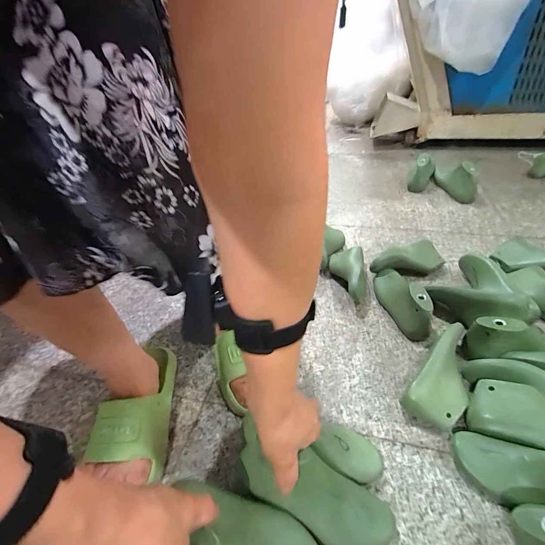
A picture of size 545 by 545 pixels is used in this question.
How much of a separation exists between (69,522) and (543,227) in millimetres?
1111

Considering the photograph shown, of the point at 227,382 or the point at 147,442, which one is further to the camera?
the point at 227,382

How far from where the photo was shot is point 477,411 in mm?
452

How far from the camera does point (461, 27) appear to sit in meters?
0.939

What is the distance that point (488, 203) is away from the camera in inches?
37.27

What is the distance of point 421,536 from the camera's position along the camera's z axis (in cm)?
37.5

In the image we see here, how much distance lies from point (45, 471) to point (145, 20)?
1.089 ft

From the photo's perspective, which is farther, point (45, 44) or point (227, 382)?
point (227, 382)

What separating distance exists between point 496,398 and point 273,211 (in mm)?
454

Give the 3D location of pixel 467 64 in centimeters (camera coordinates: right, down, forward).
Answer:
(58.9, -63.1, 97.9)

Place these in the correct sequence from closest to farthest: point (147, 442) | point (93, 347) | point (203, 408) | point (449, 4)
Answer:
point (93, 347) < point (147, 442) < point (203, 408) < point (449, 4)

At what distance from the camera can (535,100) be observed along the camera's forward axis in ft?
3.781

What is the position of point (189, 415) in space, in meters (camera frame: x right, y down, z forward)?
(-0.129, 0.223, 0.505)

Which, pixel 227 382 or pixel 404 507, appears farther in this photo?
pixel 227 382

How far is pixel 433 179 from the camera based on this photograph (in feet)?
3.614

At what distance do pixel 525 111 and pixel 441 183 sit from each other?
47.0cm

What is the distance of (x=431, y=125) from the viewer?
127.0cm

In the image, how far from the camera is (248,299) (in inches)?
8.98

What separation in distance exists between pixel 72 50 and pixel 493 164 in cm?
130.9

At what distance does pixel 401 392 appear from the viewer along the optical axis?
0.516 m

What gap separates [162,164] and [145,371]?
13.37 inches

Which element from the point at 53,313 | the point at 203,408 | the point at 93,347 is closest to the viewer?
the point at 53,313

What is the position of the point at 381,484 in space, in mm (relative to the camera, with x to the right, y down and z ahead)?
(141, 274, 417)
